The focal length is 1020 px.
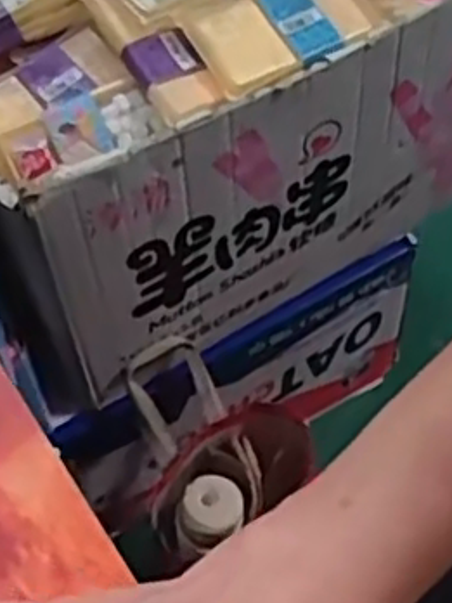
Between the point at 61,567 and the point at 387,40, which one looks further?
the point at 387,40

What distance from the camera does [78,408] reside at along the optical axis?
2.951 ft

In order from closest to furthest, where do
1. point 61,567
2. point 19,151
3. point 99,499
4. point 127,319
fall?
point 61,567
point 19,151
point 127,319
point 99,499

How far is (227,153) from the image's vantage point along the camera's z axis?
72.2 cm

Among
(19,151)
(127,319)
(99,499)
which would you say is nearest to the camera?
(19,151)

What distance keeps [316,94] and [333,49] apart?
35mm

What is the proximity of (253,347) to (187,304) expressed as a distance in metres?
0.141

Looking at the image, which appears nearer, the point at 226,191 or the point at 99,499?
the point at 226,191

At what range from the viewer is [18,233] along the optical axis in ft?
2.290

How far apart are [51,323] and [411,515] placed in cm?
51.8

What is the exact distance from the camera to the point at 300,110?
0.723 metres

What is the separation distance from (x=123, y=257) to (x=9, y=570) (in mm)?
381

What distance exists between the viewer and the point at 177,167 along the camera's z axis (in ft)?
2.297

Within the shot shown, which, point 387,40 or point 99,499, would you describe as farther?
point 99,499

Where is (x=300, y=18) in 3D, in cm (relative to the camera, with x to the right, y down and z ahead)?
(5.3, -20.3, 72.3)

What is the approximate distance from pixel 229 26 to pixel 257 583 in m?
0.481

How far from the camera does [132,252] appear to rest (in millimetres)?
752

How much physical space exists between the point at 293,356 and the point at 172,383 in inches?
6.38

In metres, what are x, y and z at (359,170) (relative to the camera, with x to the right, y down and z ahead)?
(0.112, -0.110, 0.852)

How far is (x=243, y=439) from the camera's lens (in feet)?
3.071

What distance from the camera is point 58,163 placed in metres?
0.695

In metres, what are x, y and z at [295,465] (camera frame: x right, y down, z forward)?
(0.065, 0.153, 0.961)

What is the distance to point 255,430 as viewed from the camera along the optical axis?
93.8 cm
